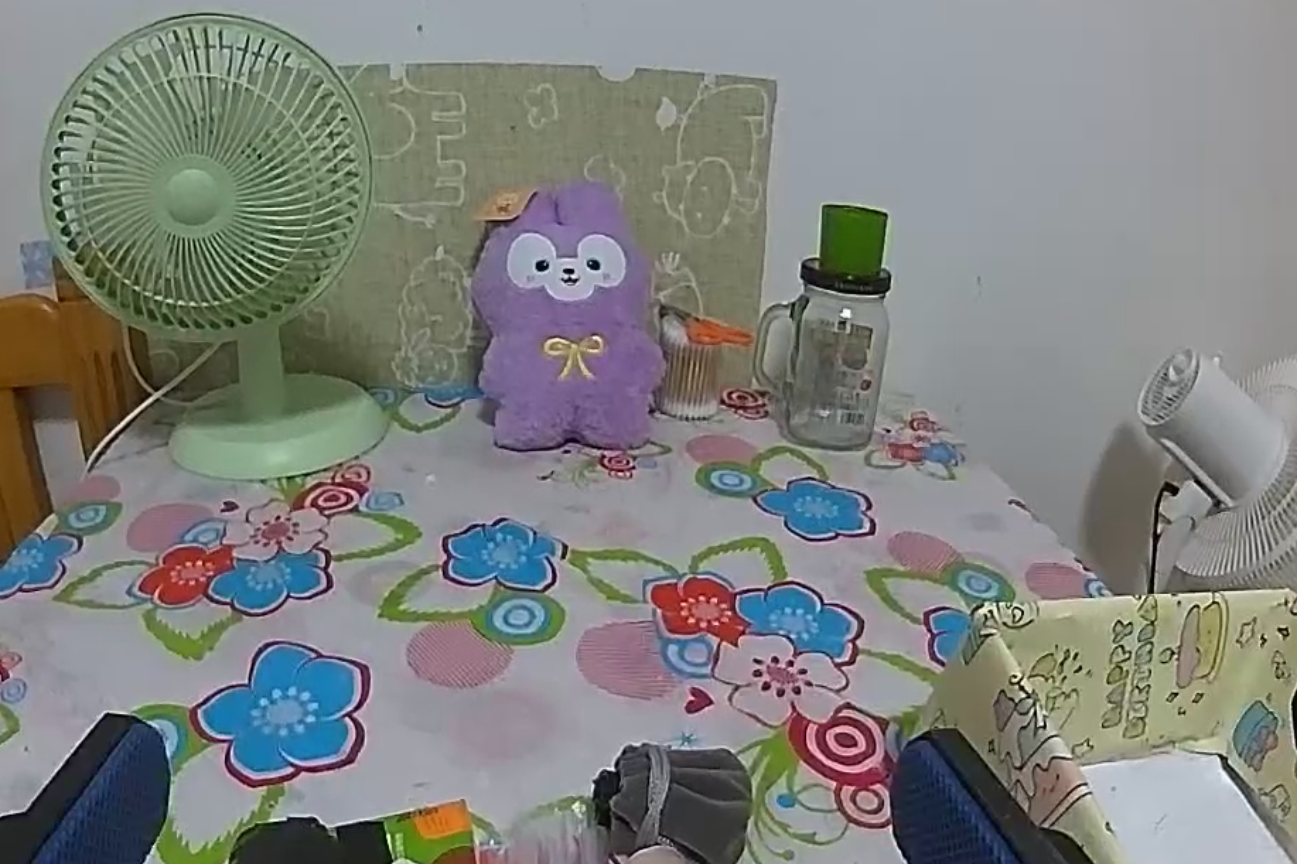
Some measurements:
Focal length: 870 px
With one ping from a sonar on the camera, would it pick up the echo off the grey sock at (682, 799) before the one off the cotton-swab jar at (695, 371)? yes
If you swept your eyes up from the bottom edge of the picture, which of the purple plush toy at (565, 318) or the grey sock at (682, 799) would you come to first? the grey sock
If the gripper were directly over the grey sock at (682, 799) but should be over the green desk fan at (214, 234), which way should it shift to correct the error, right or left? left
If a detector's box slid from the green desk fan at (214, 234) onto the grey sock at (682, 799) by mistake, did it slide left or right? right
